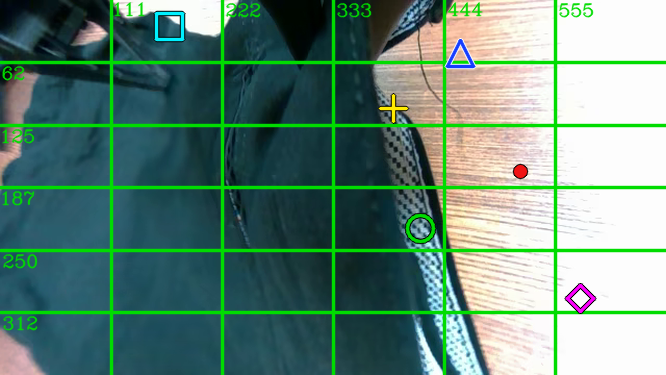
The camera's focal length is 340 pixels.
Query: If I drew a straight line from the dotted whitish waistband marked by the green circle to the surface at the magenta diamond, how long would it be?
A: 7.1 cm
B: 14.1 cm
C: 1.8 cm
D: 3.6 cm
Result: A: 7.1 cm
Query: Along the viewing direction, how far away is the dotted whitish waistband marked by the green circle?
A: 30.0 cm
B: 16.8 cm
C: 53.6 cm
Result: B: 16.8 cm
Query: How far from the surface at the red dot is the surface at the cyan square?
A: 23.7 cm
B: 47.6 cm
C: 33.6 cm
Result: C: 33.6 cm
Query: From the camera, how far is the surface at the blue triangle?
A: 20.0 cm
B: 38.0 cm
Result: A: 20.0 cm
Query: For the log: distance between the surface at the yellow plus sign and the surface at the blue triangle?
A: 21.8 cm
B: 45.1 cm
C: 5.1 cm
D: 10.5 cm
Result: C: 5.1 cm
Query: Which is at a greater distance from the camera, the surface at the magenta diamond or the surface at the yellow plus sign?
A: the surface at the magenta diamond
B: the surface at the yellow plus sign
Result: B: the surface at the yellow plus sign
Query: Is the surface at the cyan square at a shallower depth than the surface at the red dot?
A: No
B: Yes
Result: A: No
